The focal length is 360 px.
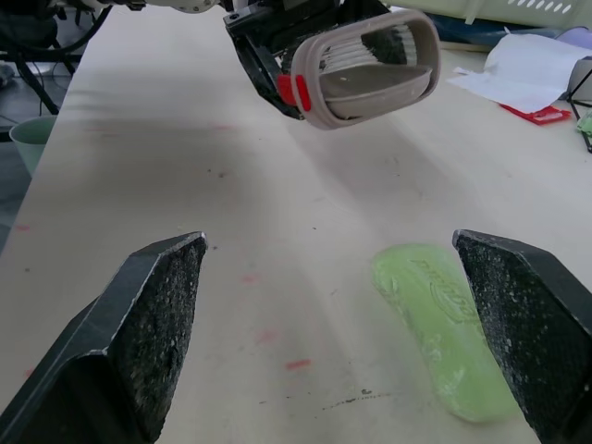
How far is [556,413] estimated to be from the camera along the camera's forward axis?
63 millimetres

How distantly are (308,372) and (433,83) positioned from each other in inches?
5.94

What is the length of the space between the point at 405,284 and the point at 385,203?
96 millimetres

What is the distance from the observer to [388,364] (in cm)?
16.5

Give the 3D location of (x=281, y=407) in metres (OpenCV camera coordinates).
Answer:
(-0.006, 0.075, 0.144)

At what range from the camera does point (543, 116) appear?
439 millimetres

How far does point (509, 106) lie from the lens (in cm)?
46.0

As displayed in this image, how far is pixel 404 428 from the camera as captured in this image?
0.14 m

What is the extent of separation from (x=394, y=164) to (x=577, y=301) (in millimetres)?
263

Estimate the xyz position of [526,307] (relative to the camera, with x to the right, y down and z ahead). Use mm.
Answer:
(46, 17, 71)

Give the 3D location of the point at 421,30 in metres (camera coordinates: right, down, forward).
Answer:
(0.059, -0.092, 0.170)

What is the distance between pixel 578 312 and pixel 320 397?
11.3cm

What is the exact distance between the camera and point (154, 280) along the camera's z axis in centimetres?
7.0

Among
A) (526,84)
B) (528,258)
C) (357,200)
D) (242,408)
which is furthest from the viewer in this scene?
(526,84)

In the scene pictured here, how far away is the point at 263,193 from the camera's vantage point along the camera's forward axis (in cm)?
25.3

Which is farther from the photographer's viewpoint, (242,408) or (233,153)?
(233,153)

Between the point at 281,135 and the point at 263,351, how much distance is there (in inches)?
8.37

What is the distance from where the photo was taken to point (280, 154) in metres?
0.30

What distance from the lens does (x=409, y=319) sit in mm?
175

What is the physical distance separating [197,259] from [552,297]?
77 millimetres

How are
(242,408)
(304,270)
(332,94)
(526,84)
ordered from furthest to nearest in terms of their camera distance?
1. (526,84)
2. (304,270)
3. (332,94)
4. (242,408)

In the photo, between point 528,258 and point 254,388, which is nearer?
point 528,258

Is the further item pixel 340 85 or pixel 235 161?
pixel 235 161
